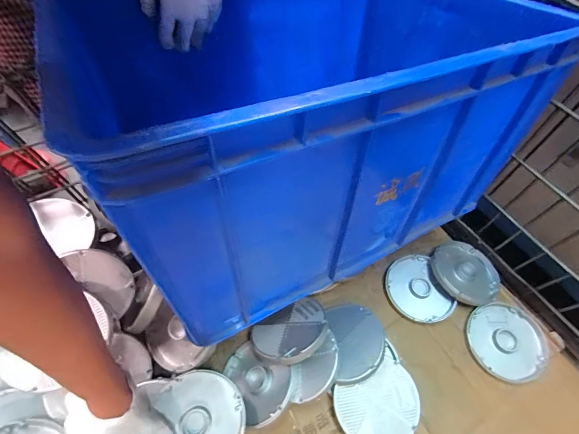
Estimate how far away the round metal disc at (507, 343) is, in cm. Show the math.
Endpoints: (466, 343), (547, 343)
True span ≈ 15.6 cm
Span in pixels = 547 - 466 = 81 px
Focal length ≈ 300 px
Depth = focal length · true span / span in pixels = 300 · 15.6 / 81 = 57.8 cm
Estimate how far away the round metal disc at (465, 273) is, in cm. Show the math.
Endpoints: (437, 246), (493, 301)
True span ≈ 16.5 cm
Span in pixels = √((493 - 437)² + (301 - 246)²) = 78 px
Depth = focal length · true span / span in pixels = 300 · 16.5 / 78 = 63.5 cm
